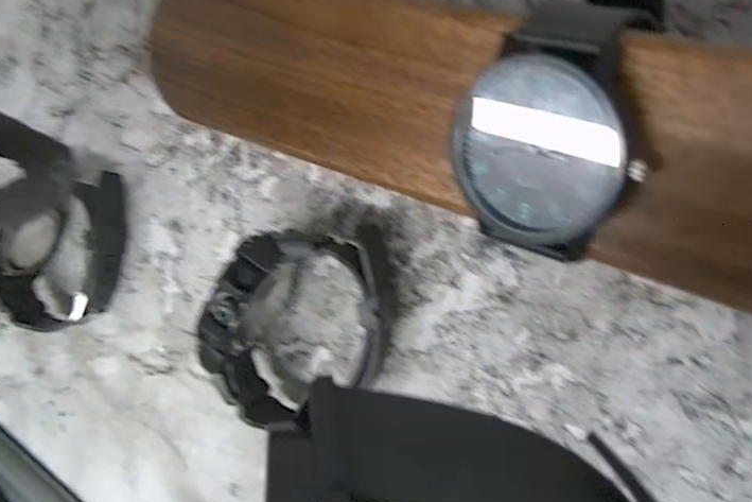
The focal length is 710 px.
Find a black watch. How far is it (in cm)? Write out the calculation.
Location: (546, 167)
Opposite edges: (536, 251), (564, 1)
Apparent size = sqrt((564 - 536)**2 + (251 - 1)**2) = 252 px
Actual size ~ 5.6 cm
Distance from the camera = focal length * actual size / apparent size = 710 * 5.6 / 252 = 15.8 cm
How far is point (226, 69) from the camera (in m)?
0.230
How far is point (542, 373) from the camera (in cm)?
24.0
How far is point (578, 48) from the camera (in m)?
0.158
